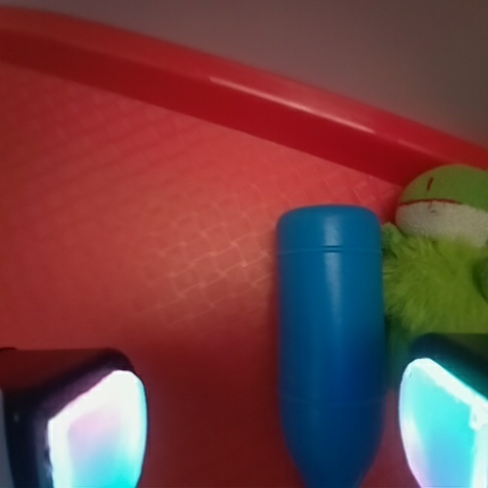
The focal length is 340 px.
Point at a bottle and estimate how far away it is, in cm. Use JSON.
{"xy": [331, 327], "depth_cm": 10.0}
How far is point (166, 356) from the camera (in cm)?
12.1
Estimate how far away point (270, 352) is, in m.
0.123
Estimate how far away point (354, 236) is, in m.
0.102
